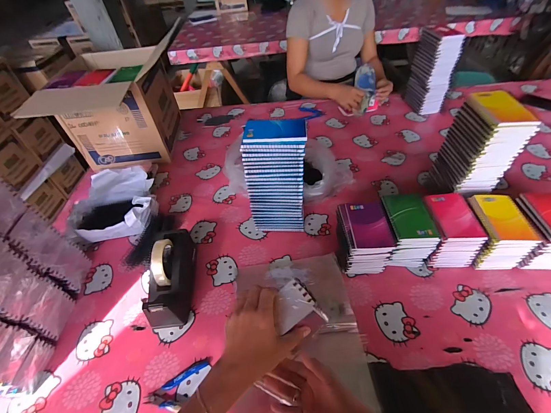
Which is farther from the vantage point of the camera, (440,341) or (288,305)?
(440,341)

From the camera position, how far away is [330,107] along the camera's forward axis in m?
1.188

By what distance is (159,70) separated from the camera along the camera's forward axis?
3.291 feet

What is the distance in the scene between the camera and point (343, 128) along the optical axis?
1108mm

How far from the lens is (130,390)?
524 millimetres

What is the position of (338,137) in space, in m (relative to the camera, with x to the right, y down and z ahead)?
(0.244, -0.270, 1.064)

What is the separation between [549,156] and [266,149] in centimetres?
96.7

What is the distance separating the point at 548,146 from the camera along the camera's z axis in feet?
3.057

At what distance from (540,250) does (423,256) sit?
23.0 centimetres

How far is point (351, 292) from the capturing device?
0.618m

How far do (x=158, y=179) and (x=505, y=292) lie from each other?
1.020 meters

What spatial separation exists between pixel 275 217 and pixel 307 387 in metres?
0.383

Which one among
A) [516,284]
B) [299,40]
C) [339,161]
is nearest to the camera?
[516,284]

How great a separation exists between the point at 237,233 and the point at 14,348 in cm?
49.3

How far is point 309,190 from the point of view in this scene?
74.9cm

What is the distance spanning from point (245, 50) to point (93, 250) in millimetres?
1812

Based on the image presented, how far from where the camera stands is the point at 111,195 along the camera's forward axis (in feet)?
2.642

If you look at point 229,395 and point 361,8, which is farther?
point 361,8

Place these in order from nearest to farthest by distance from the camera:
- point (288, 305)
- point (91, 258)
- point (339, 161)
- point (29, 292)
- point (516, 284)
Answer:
point (288, 305)
point (29, 292)
point (516, 284)
point (91, 258)
point (339, 161)

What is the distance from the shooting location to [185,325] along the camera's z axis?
59.7 centimetres

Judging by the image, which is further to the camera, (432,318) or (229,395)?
(432,318)

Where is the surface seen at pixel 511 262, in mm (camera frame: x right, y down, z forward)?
(540, 127, 626)

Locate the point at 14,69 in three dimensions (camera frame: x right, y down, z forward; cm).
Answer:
(-182.3, -96.0, 191.5)
